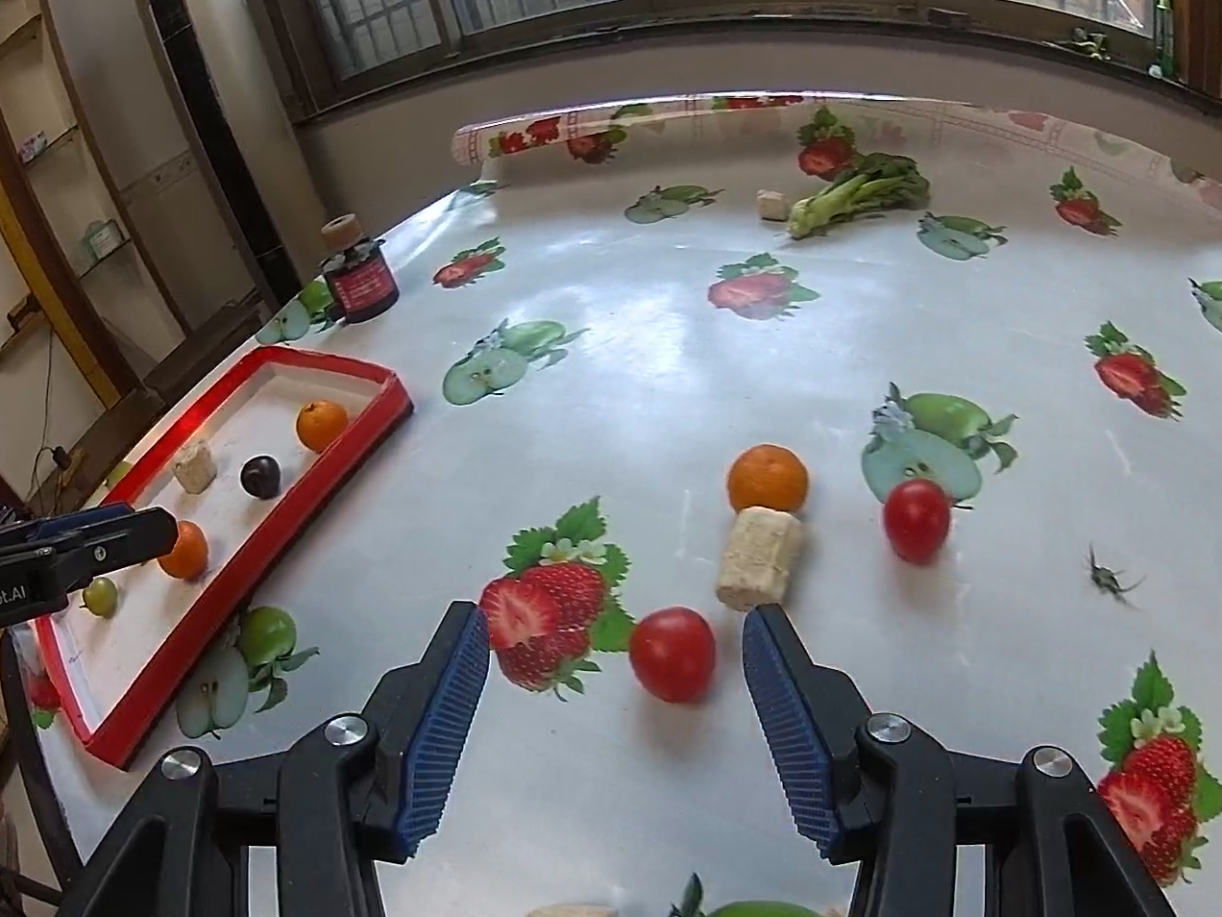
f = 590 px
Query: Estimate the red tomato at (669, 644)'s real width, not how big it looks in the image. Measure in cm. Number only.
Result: 3.0
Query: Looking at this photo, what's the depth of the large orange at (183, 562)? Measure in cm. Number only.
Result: 28.3
